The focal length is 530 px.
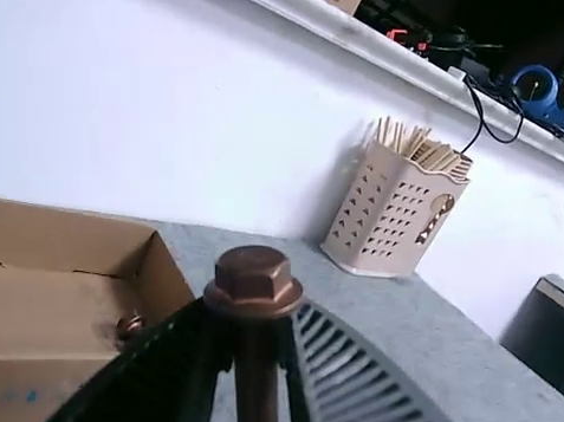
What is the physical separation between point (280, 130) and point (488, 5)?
78.2 centimetres

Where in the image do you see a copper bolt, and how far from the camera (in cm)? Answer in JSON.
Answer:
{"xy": [255, 289], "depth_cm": 11.1}

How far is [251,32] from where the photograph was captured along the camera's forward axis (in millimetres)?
574

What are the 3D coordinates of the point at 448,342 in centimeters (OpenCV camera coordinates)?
(20.0, 15.8, 64.5)

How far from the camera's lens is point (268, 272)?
11.0 cm

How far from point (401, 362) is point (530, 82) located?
85.4 centimetres

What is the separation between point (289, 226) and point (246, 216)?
0.077 meters

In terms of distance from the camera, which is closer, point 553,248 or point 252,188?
point 252,188

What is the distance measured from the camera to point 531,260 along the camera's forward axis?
1182mm

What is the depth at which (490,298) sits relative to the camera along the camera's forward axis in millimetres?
1144

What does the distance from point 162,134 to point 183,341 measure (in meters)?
0.478

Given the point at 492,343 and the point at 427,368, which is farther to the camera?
the point at 492,343

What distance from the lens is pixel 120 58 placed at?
504 mm

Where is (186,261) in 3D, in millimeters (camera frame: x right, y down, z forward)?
(-96, 51, 532)

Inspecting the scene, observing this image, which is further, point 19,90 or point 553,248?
point 553,248

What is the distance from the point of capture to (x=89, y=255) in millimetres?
418

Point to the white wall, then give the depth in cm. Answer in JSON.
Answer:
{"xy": [71, 76], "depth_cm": 48.4}

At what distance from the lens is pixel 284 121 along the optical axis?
64.8 centimetres

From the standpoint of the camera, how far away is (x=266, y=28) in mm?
582
